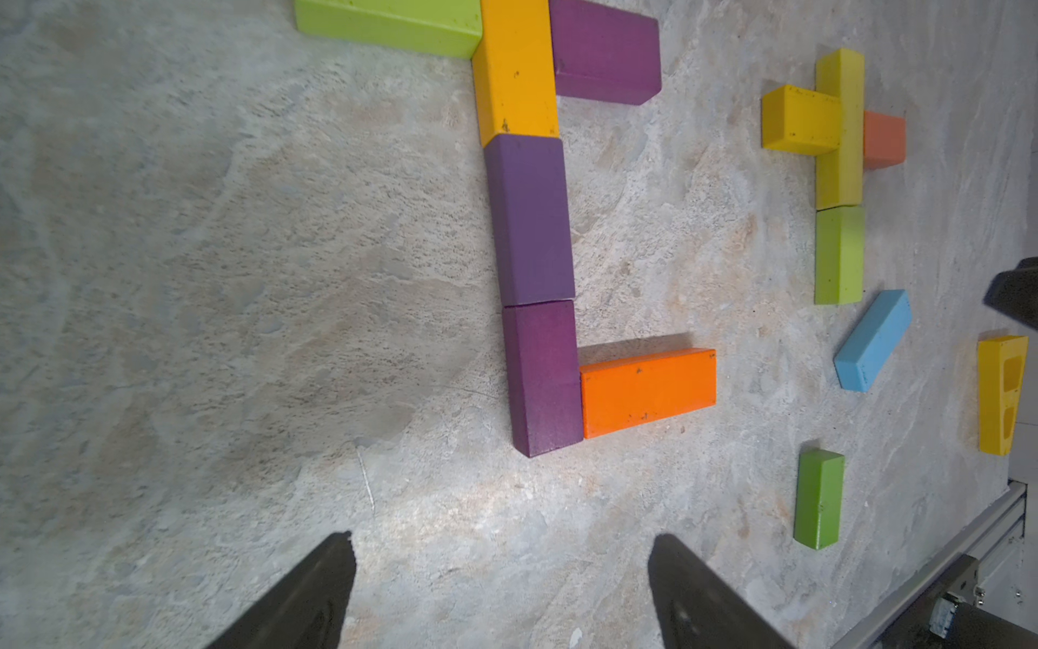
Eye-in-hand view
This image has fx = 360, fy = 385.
<question>Do you know how wide the orange block at <636, 390> is (centimetres)? Use a full sentence.</question>
<answer>The physical width of the orange block at <636, 390> comes out to 3.0 centimeters.</answer>
<question>What's your best estimate of how long the purple block at <538, 325> is (centimetres)? Use a full sentence.</question>
<answer>Judging from the image, the purple block at <538, 325> is about 5.6 centimeters long.</answer>
<question>To pick up the purple block at <538, 325>, how wide is it across (centimetres)? Use a full sentence.</question>
<answer>The span of the purple block at <538, 325> from edge to edge is 3.0 centimeters.</answer>
<question>For this photo, is the orange block at <636, 390> or the purple block at <538, 325> closer to the camera? Use a full sentence.</question>
<answer>Of the orange block at <636, 390> and the purple block at <538, 325>, the one in front from the camera's view is the purple block.</answer>
